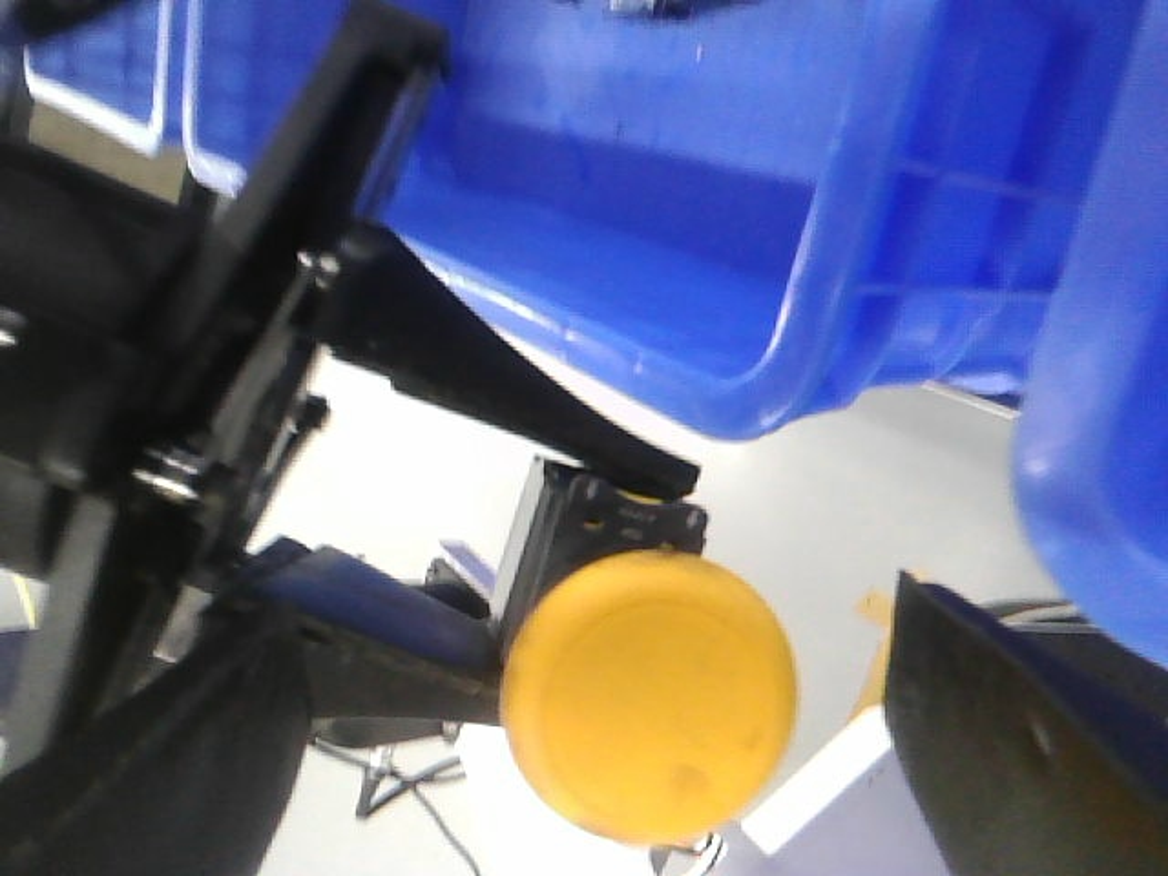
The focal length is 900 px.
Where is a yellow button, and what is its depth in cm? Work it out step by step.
Location: (650, 698)
Opposite edges: (584, 827), (714, 566)
Apparent span = sqrt((714 - 584)^2 + (827 - 566)^2) = 292 px
True span ≈ 3.8 cm
Distance = focal length * true span / apparent span = 900 * 3.8 / 292 = 11.7 cm
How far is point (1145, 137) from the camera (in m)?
0.145
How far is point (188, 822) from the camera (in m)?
0.086
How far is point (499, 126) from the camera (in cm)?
53.6
